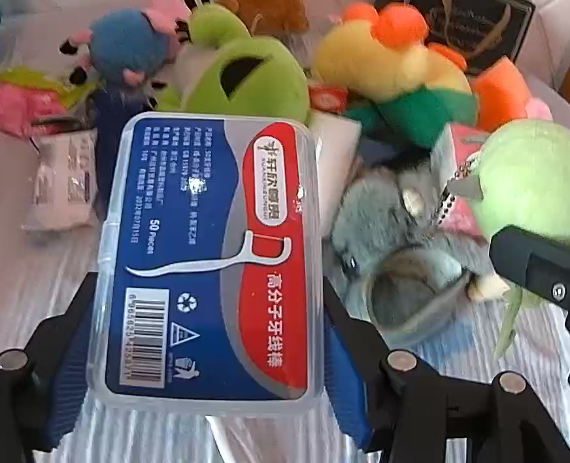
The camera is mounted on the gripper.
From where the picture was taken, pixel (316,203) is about 11.0 cm away.
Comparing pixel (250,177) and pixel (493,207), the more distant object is pixel (493,207).
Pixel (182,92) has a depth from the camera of 37.5 cm.
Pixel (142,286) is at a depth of 9.4 cm.
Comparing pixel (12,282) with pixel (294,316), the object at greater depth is pixel (12,282).
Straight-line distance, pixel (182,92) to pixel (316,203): 31.5 cm.
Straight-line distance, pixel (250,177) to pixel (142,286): 4.1 cm.
